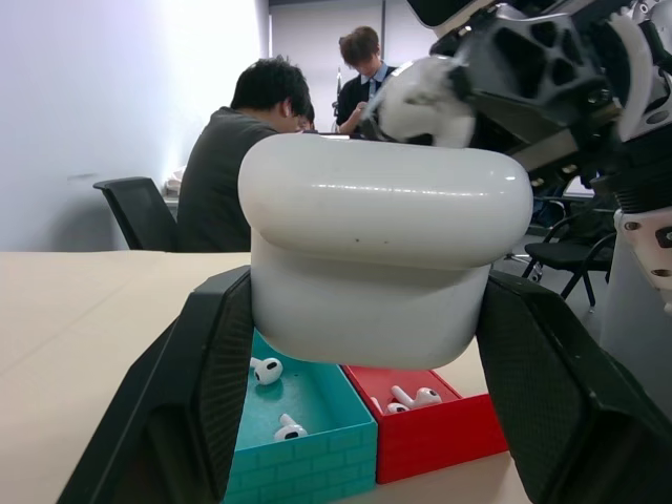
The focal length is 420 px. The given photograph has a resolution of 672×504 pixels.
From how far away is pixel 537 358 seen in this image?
0.068 meters

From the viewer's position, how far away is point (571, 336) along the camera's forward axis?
0.066 metres

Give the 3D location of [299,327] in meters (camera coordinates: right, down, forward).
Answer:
(-0.008, 0.016, 0.089)

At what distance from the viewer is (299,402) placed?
0.921 ft

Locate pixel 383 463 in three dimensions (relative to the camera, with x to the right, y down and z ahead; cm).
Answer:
(2.5, 10.7, 20.8)

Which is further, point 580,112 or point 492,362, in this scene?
point 580,112

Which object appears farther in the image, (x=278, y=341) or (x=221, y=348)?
(x=278, y=341)

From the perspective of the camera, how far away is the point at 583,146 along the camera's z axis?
0.131 metres

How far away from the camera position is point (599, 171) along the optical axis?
0.496 ft

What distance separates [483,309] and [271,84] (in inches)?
39.35

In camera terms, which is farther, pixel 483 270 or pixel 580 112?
pixel 580 112

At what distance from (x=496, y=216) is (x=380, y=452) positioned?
0.561 feet

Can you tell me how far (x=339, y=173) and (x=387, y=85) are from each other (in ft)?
0.281

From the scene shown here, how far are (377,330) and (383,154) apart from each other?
0.117 ft

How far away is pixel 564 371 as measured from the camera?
0.061 m

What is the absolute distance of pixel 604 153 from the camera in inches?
5.48

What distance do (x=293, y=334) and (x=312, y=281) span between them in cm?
1.4

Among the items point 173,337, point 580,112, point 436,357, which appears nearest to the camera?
point 173,337

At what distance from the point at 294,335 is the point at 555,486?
54 mm

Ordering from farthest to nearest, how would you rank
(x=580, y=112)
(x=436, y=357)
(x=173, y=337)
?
(x=580, y=112), (x=436, y=357), (x=173, y=337)

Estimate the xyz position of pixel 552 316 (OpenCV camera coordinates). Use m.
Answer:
(0.038, 0.011, 0.071)

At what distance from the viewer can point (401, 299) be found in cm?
8.4

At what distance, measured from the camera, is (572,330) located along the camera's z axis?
0.222 ft
